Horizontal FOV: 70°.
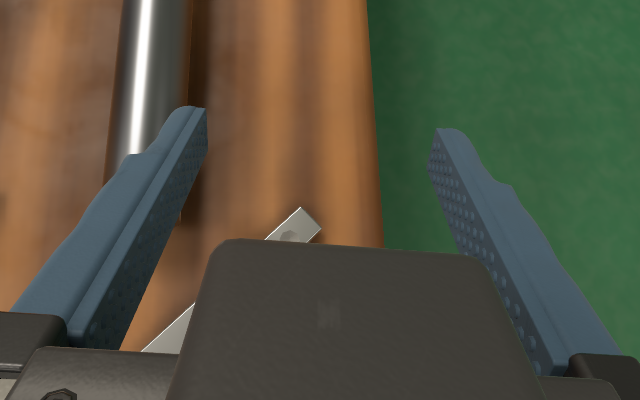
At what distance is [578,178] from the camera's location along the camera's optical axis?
3.707 feet

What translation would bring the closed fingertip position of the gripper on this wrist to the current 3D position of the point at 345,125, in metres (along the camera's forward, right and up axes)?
(0.051, 0.012, 0.013)

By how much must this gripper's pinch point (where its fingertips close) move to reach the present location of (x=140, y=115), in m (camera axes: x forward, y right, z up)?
(0.010, -0.069, 0.010)

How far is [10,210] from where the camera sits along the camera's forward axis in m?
0.19

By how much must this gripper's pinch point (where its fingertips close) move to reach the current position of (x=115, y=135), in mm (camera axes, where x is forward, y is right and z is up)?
(10, -79, 3)

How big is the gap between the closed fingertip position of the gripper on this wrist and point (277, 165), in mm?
47

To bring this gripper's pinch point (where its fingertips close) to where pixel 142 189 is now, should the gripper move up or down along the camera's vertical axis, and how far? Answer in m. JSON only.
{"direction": "down", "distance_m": 0.020}

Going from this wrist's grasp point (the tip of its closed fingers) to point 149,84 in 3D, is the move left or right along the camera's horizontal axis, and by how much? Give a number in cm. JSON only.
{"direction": "left", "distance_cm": 6.7}

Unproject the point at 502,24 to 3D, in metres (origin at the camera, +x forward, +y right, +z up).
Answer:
(1.233, 0.490, 0.471)

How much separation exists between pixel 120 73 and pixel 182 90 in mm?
24

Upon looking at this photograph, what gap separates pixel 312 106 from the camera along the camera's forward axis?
0.22 m

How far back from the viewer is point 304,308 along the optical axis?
0.04 m

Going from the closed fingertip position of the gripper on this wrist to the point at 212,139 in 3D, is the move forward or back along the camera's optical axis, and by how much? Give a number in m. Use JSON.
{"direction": "forward", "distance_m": 0.042}

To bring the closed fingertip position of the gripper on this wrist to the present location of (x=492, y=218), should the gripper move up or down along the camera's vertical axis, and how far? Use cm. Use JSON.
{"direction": "down", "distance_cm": 2.7}

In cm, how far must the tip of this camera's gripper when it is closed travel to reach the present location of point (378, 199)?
6.0

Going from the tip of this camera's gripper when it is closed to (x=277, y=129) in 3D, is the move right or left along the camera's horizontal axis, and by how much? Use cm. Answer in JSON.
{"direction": "left", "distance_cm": 2.0}

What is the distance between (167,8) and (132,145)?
64 mm

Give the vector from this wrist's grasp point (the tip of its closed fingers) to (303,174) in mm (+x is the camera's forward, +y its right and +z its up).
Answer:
(42, -8, -11)

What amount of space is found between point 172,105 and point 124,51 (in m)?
0.03

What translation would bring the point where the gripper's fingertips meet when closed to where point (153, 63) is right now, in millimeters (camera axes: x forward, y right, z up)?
(17, -67, 32)
